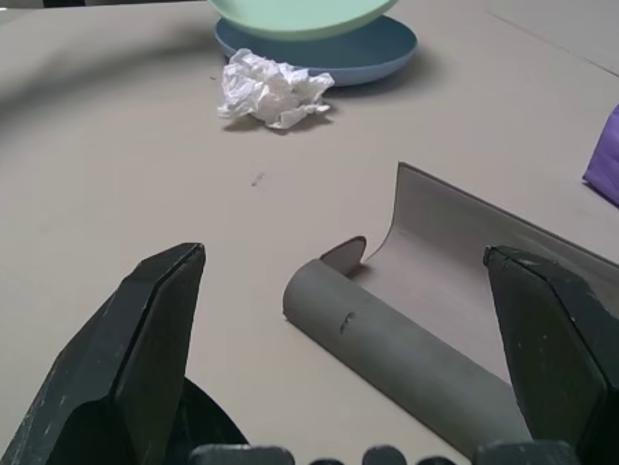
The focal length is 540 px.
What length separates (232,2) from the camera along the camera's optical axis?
48.6cm

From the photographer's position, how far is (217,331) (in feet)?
0.81

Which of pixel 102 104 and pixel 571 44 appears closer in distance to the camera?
pixel 102 104

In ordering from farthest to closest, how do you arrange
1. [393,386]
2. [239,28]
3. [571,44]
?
[571,44] > [239,28] > [393,386]

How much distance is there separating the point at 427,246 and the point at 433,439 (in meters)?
0.11

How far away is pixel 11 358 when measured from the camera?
224 mm

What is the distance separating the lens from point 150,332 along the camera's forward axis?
0.305 ft

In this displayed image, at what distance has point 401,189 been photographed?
0.941 feet

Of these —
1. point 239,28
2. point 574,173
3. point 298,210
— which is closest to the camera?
point 298,210

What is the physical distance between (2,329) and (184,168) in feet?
0.50

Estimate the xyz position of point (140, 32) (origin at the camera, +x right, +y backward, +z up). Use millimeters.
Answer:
(-174, -547, 207)

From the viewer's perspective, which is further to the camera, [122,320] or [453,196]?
[453,196]

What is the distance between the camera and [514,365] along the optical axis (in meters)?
0.11

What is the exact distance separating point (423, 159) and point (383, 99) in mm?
99

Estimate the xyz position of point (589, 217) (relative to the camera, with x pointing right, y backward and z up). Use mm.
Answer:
(176, -347, 10)

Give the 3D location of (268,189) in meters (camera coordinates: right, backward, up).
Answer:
(-0.026, -0.340, 0.027)

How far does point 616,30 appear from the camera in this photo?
2.228 feet

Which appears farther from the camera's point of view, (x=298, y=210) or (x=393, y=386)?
(x=298, y=210)

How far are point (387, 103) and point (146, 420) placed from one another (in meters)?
0.40

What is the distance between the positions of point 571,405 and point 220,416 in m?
0.14

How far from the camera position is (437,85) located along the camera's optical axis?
0.50m

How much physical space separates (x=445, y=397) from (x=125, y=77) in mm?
378

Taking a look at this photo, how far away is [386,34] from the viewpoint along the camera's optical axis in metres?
0.55
